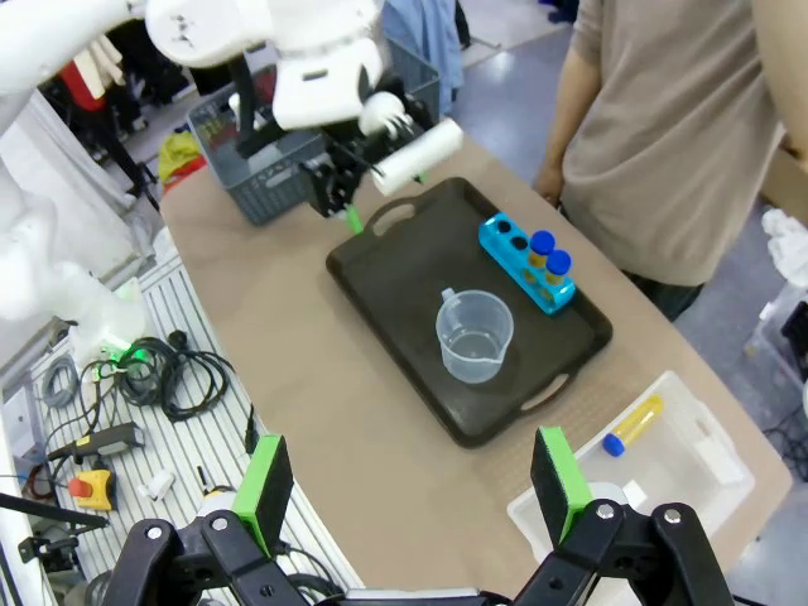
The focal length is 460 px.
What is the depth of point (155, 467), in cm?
78.2
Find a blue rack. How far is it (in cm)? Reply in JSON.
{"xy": [503, 240], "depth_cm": 67.3}
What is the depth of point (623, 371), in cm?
62.4
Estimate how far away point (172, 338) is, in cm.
86.9
